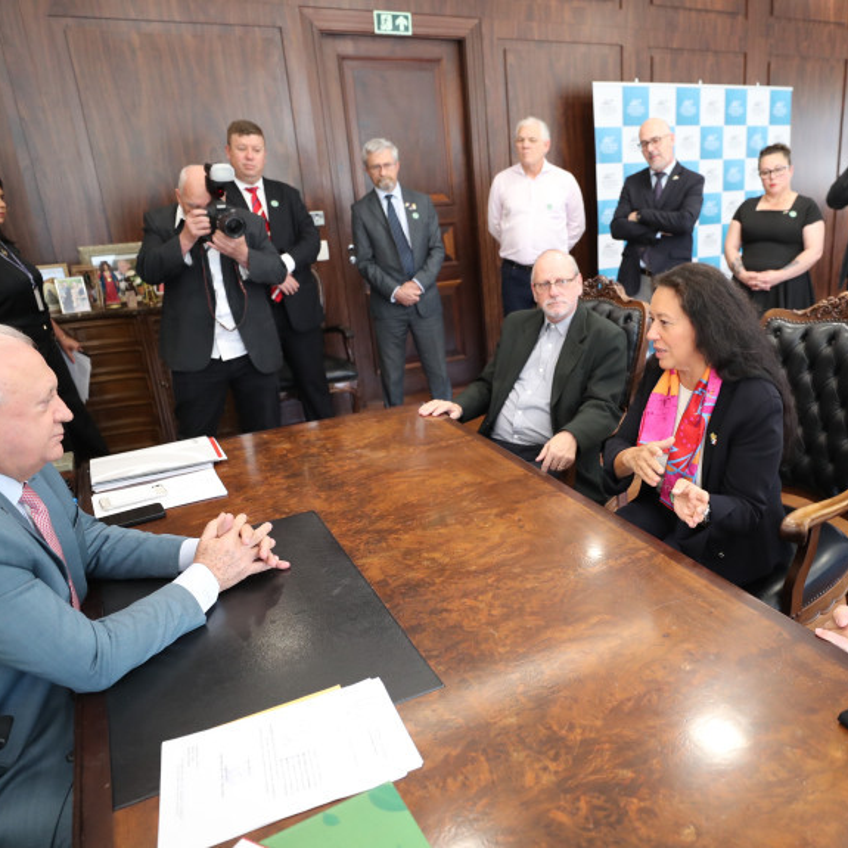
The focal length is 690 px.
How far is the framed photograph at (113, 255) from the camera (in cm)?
373.0
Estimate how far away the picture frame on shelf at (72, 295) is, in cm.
349.8
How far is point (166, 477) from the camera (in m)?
1.678
